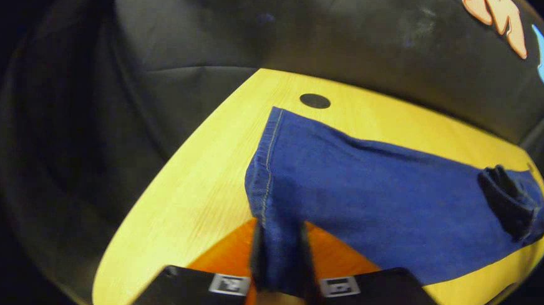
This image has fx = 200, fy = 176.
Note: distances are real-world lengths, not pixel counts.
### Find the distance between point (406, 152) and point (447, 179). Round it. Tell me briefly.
My estimate is 3 inches.

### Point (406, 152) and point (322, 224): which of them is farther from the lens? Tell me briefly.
Looks like point (406, 152).

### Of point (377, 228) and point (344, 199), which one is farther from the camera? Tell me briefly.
Point (344, 199), by depth.

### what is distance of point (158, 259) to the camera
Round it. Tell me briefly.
About 5 inches.

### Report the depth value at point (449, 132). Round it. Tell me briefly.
Point (449, 132) sits about 12 inches away.

